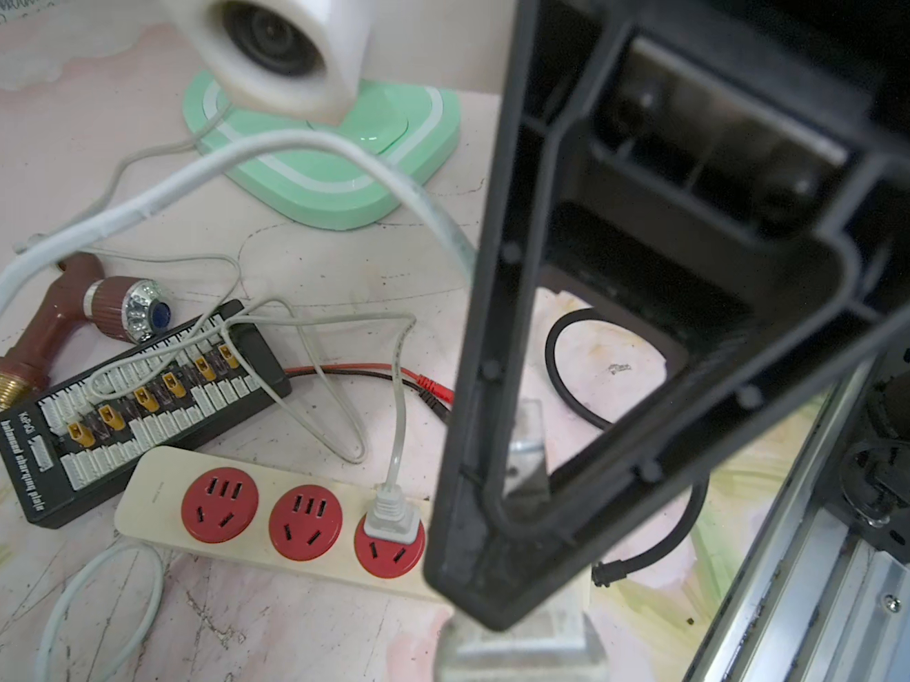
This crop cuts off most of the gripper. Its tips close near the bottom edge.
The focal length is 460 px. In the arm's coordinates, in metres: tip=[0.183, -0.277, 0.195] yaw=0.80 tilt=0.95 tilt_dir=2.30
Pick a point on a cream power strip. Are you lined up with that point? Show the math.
Cream power strip: at (207, 505)
Where the gripper would land if lowered straight down: (448, 659)
Gap right in the picture ≈ -0.128 m
Gap up in the picture ≈ 0.066 m
Picture right, in the arm's axes = (cos(yaw), sin(yaw)) = (cos(0.80), sin(0.80)) = (0.697, 0.717)
Picture up, in the arm's axes = (-sin(yaw), cos(yaw)) = (-0.717, 0.697)
Move = gap right · picture right + gap up · picture up = -0.128 · (0.697, 0.717) + 0.066 · (-0.717, 0.697) = (-0.137, -0.046) m
New position = tip + move = (0.183, -0.277) + (-0.137, -0.046) = (0.046, -0.323) m
Distance to move = √((-0.137)² + (-0.046)²) = 0.145 m
Lined up (within 0.02 m)? 0.145 ≥ 0.02, so no
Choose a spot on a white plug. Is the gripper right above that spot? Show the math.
White plug: at (391, 514)
Where the gripper would land if lowered straight down: (448, 659)
Gap right in the picture ≈ -0.034 m
Gap up in the picture ≈ 0.062 m
Picture right, in the arm's axes = (cos(yaw), sin(yaw)) = (cos(0.80), sin(0.80)) = (0.697, 0.717)
Picture up, in the arm's axes = (-sin(yaw), cos(yaw)) = (-0.717, 0.697)
Move = gap right · picture right + gap up · picture up = -0.034 · (0.697, 0.717) + 0.062 · (-0.717, 0.697) = (-0.068, 0.019) m
New position = tip + move = (0.183, -0.277) + (-0.068, 0.019) = (0.115, -0.258) m
Distance to move = √((-0.068)² + 0.019²) = 0.071 m
Lined up (within 0.02 m)? 0.071 ≥ 0.02, so no
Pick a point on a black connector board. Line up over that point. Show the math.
Black connector board: at (69, 442)
Where the gripper would land if lowered straight down: (448, 659)
Gap right in the picture ≈ -0.216 m
Gap up in the picture ≈ 0.101 m
Picture right, in the arm's axes = (cos(yaw), sin(yaw)) = (cos(0.80), sin(0.80)) = (0.697, 0.717)
Picture up, in the arm's axes = (-sin(yaw), cos(yaw)) = (-0.717, 0.697)
Move = gap right · picture right + gap up · picture up = -0.216 · (0.697, 0.717) + 0.101 · (-0.717, 0.697) = (-0.223, -0.084) m
New position = tip + move = (0.183, -0.277) + (-0.223, -0.084) = (-0.040, -0.361) m
Distance to move = √((-0.223)² + (-0.084)²) = 0.238 m
Already lined up (within 0.02 m)? 0.238 ≥ 0.02, so no
